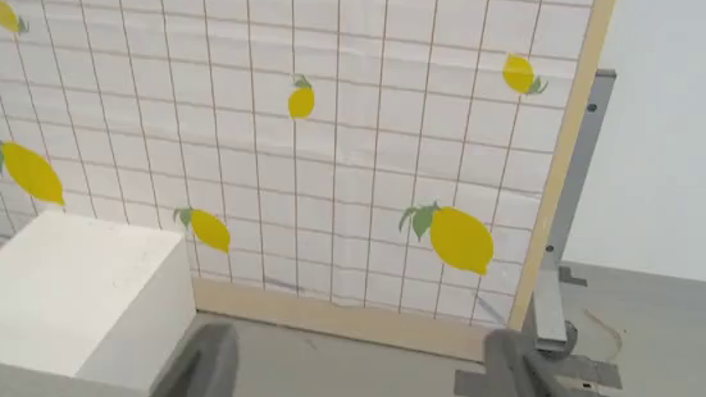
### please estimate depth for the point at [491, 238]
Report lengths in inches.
30.1 inches

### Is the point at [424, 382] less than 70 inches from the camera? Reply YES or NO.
YES

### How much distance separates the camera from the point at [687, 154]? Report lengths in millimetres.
863 millimetres

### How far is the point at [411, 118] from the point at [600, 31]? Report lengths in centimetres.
20.2 centimetres

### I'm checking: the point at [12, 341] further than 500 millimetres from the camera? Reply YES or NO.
YES

